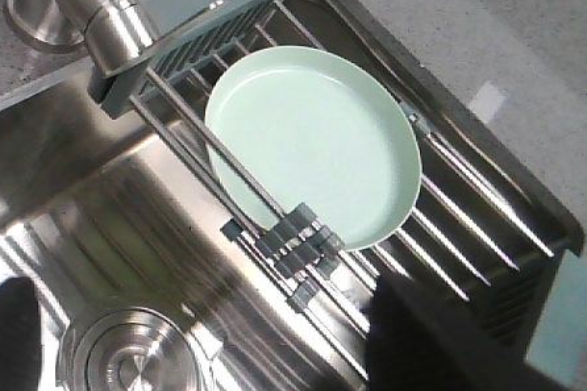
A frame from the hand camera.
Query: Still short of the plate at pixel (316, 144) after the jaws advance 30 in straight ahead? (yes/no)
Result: no
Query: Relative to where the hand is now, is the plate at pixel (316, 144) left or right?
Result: I'm going with right.
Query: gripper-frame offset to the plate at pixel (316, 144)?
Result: Move 3.8 in right, 4.8 in down and 16.4 in forward.
